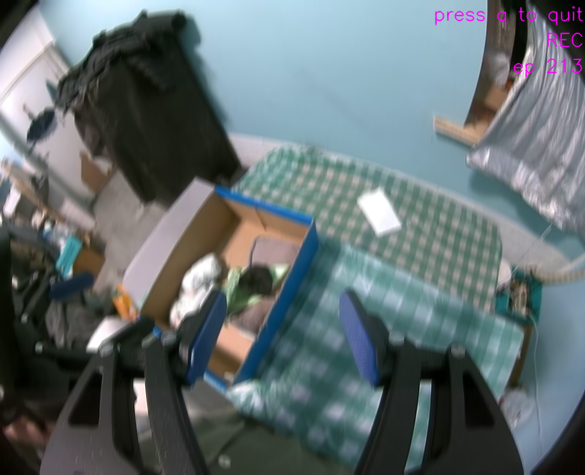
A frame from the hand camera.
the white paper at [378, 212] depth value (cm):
81.0
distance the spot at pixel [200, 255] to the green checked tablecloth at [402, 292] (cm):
42.1
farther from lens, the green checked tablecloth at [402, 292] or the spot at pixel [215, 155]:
spot at pixel [215, 155]
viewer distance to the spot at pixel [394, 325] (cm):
35.5
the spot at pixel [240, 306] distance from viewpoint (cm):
37.5
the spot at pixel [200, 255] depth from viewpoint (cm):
46.8
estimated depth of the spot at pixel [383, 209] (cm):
80.9
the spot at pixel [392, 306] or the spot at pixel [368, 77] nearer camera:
spot at pixel [392, 306]
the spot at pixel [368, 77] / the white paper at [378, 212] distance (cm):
49.6
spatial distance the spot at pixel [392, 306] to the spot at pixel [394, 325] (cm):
3.6
